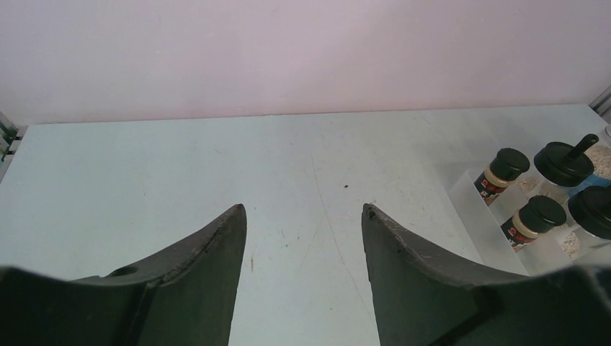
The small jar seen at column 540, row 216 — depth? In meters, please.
Somewhere near 0.351 meters.
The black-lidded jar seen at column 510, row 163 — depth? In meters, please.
Somewhere near 0.395 meters.
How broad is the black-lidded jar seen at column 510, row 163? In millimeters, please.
I'd estimate 38 millimeters.
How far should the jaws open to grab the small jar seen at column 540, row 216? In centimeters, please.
Around 3.9 centimeters, I'd say.
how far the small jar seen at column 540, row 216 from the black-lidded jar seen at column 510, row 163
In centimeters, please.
Roughly 7.6 centimeters.
